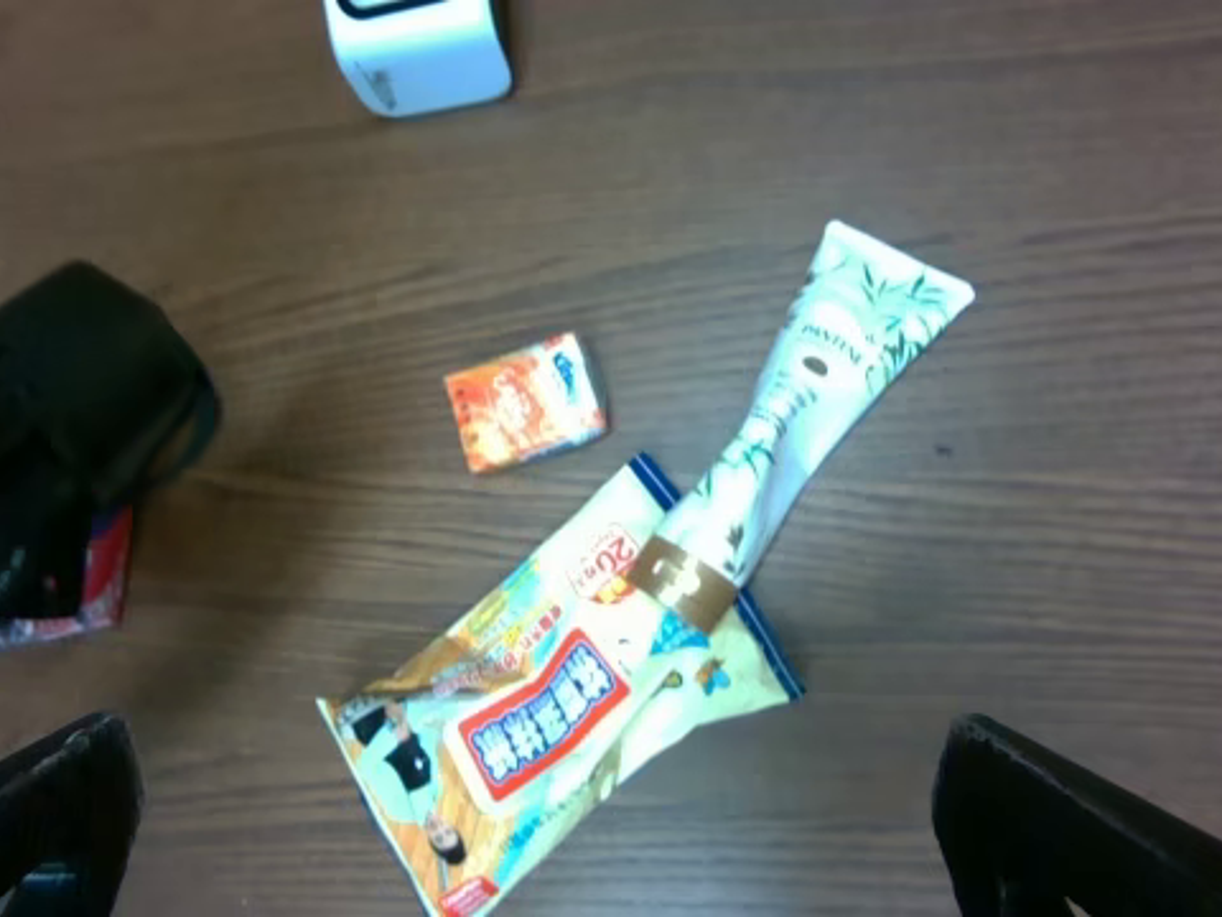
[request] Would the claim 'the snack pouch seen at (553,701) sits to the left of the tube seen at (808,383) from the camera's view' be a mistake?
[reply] No
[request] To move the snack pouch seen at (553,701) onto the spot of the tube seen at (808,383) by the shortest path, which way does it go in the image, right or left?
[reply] Right
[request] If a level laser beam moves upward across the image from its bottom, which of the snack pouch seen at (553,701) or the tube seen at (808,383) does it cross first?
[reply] The snack pouch
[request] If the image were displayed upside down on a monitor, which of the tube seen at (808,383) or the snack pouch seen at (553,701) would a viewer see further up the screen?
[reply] The snack pouch
